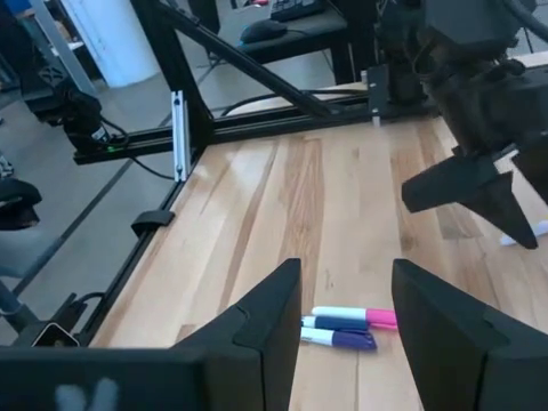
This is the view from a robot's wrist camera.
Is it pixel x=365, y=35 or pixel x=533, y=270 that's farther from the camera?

Pixel x=365, y=35 is deeper.

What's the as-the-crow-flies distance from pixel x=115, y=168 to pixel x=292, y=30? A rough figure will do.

Just about 217 centimeters.

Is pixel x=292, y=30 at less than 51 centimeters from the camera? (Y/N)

N

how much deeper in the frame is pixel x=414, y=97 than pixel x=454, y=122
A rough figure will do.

The gap is 28 centimeters.

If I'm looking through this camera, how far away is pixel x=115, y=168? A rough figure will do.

Approximately 275 centimeters.

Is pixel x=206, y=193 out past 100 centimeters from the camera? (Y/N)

N

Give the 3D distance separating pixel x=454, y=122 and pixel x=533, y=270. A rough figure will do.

Roughly 16 centimeters.

